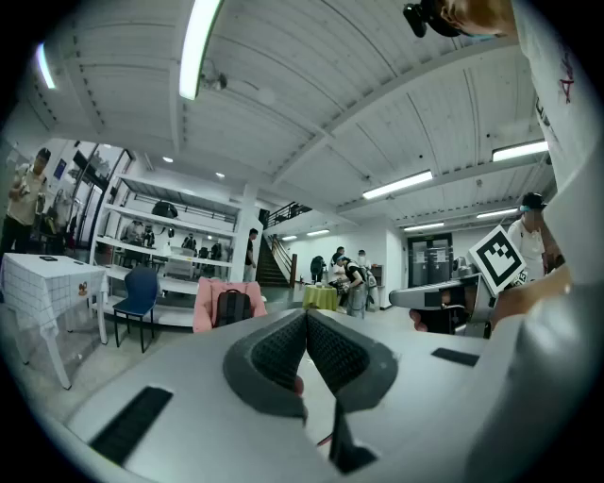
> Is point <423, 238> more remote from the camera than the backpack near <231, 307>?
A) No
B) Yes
B
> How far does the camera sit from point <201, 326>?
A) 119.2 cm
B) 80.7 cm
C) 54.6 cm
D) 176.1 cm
B
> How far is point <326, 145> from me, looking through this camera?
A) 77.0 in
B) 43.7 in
A
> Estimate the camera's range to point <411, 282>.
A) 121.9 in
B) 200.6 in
B
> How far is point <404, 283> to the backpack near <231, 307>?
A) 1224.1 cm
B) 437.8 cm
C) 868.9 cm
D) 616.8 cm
D
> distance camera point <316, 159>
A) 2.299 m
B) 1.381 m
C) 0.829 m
A
